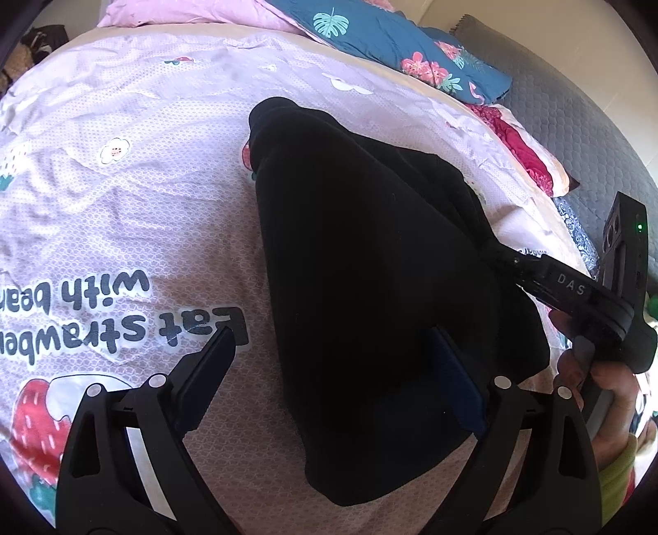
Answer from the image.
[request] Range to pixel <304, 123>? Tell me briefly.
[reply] Pixel <304, 123> sits about 0.144 meters away.
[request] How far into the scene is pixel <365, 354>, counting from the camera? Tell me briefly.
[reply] I'd estimate 0.106 meters.
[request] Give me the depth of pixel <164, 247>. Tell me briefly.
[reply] Depth: 0.136 meters.
